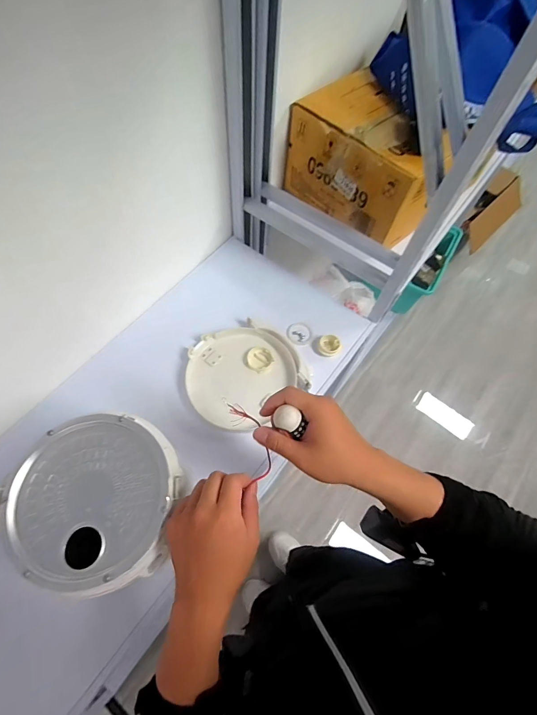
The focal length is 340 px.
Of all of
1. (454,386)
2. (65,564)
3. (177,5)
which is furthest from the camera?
(454,386)

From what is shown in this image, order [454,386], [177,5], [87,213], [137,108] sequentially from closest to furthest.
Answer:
1. [177,5]
2. [137,108]
3. [87,213]
4. [454,386]

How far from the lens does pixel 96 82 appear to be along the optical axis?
1.741 ft

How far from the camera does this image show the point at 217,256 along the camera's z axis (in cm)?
82.9

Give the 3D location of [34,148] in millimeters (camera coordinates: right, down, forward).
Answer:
(-370, -330, 535)

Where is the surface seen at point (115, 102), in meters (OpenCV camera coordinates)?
(-0.251, -0.418, 0.561)

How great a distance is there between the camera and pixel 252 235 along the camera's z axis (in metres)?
0.879

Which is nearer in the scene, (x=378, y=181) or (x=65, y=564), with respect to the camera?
(x=65, y=564)

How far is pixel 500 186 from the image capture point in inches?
85.04

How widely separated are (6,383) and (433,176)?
0.813 meters

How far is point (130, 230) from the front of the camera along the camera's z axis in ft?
2.318

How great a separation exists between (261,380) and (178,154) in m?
0.463

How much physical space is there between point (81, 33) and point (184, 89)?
15.4 cm

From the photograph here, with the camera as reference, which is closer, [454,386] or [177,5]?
[177,5]

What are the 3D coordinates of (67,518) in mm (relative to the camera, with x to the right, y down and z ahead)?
(-226, 183, 372)

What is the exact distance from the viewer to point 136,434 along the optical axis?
411 mm

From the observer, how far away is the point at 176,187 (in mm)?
700

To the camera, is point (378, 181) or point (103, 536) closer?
point (103, 536)

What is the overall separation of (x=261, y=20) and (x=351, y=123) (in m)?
0.309

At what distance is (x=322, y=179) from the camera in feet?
2.642

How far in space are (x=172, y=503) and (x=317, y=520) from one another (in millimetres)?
1155

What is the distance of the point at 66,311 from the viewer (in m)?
0.680

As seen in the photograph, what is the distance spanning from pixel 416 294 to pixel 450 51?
4.027ft
